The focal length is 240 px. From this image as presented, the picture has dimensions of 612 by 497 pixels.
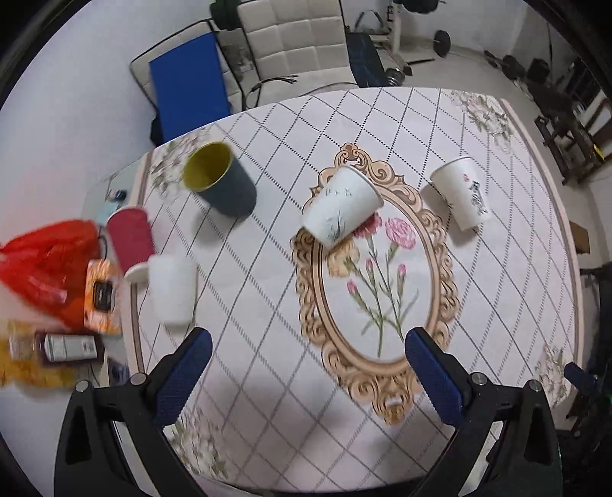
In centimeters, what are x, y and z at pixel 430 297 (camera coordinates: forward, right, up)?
(26.7, 15.7, -5.3)

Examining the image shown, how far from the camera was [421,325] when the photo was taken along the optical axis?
10.29 inches

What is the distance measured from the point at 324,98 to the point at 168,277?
39.5 cm

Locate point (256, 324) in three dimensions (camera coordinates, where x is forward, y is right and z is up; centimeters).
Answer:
(29.4, -6.6, -9.0)

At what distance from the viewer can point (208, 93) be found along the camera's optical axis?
64.3 cm

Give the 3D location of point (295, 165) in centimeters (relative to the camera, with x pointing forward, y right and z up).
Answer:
(33.7, -1.7, 13.6)

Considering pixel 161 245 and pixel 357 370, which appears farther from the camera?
pixel 161 245

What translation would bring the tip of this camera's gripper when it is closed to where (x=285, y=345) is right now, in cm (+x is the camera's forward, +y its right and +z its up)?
(15.2, -2.7, -7.9)

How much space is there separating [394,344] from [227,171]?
0.283 meters

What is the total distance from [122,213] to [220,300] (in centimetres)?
22.4

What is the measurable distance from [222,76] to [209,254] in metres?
0.739

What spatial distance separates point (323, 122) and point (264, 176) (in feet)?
0.453

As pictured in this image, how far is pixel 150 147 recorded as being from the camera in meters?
0.754

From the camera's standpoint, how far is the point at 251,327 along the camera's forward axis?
0.963ft

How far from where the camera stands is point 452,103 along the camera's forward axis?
0.322m

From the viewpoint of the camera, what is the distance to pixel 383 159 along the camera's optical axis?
0.316 meters

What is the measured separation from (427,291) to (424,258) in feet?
0.142

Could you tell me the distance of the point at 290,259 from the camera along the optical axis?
0.306 metres

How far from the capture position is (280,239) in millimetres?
314

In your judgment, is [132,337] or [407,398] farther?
[132,337]

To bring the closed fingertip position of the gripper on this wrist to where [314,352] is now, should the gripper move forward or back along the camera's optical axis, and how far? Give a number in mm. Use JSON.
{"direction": "forward", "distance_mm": 145}

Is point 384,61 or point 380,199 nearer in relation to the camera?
point 380,199

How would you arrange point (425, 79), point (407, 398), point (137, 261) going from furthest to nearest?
1. point (425, 79)
2. point (137, 261)
3. point (407, 398)

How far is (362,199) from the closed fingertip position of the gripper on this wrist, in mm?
164

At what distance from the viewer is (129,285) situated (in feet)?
1.111

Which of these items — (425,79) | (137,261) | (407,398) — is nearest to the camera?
(407,398)

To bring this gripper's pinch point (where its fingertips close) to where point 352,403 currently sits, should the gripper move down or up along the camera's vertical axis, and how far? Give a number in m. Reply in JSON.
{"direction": "down", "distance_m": 0.153}
